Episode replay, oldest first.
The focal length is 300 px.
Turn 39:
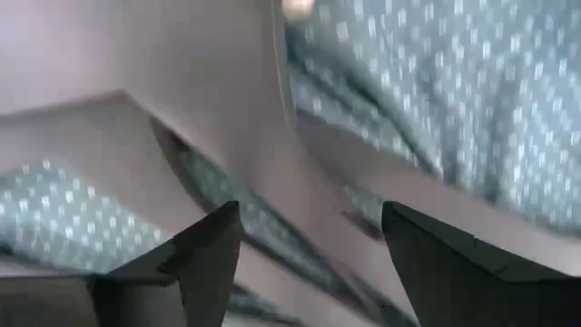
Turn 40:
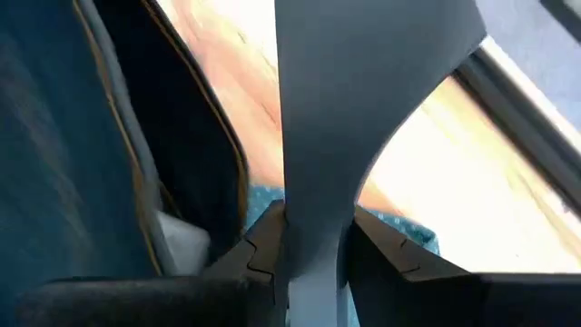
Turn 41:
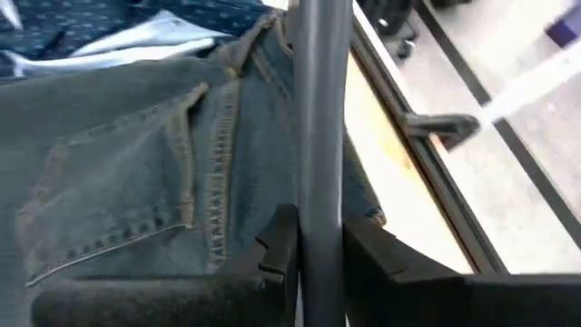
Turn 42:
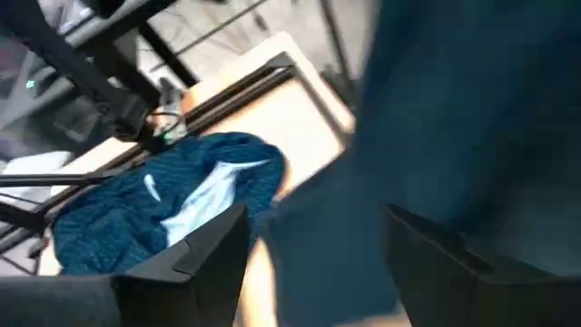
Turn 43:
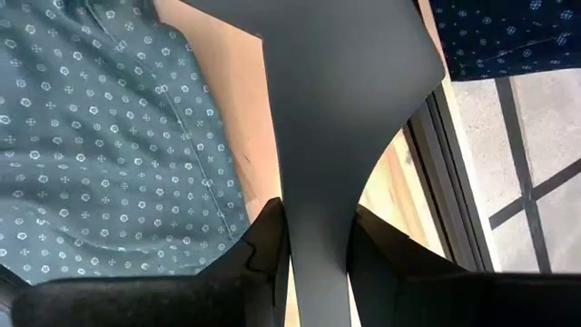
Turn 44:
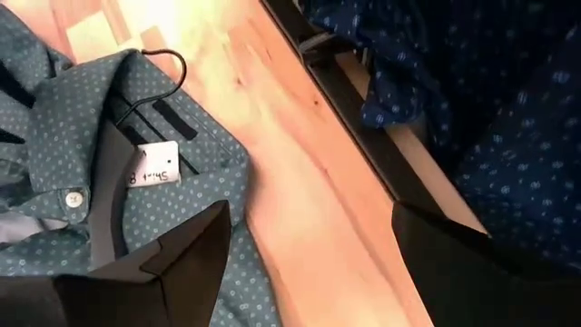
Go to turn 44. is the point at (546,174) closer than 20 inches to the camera Yes
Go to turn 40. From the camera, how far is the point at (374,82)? Approximately 2.7 inches
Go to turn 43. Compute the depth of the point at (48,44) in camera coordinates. Approximately 4.8 inches
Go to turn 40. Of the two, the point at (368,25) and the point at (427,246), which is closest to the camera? The point at (368,25)
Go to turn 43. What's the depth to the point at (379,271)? Approximately 2.8 inches
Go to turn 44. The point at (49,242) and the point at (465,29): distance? Approximately 12.9 inches
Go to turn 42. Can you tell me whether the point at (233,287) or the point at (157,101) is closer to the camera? The point at (233,287)
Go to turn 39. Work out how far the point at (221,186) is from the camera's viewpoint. Approximately 5.2 inches
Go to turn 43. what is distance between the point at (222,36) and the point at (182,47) Approximately 0.8 inches
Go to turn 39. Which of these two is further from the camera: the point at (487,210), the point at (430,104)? The point at (487,210)
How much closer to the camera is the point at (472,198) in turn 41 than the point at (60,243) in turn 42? 13.3 inches
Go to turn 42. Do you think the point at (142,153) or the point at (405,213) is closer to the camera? The point at (405,213)
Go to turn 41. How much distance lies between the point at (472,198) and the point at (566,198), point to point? Approximately 53.0 inches
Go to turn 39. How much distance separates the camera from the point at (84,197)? Approximately 5.2 inches
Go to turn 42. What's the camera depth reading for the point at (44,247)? Approximately 27.3 inches
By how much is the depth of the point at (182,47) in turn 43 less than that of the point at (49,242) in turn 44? 3.6 inches
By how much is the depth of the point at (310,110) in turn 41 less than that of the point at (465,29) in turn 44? 4.0 inches
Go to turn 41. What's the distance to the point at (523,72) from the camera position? Approximately 55.5 inches
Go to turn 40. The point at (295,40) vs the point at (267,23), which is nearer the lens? The point at (295,40)
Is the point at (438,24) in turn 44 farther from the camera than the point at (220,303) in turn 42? Yes
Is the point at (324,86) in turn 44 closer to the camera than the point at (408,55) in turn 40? No
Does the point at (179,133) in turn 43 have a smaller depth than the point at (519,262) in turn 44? No
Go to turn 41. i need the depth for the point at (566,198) Approximately 47.9 inches
